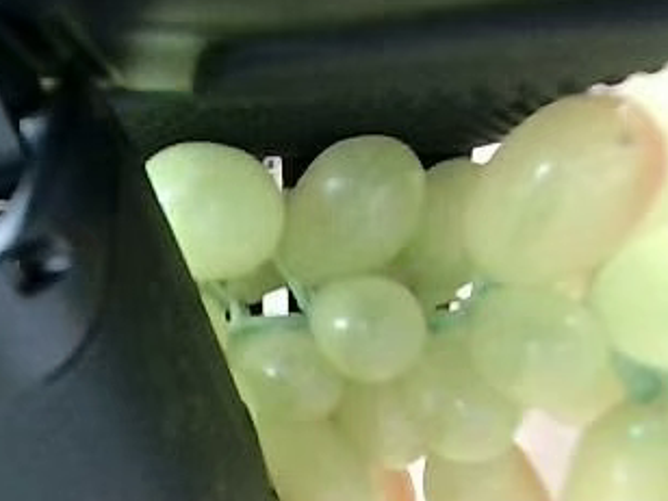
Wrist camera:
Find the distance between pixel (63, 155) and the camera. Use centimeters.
5.4 centimeters
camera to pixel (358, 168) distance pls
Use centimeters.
9.7 centimeters
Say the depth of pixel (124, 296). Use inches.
2.3 inches
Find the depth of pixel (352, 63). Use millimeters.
65 millimeters
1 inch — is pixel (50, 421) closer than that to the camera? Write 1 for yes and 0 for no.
0
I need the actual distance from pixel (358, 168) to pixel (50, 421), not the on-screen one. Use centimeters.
5.7 centimeters
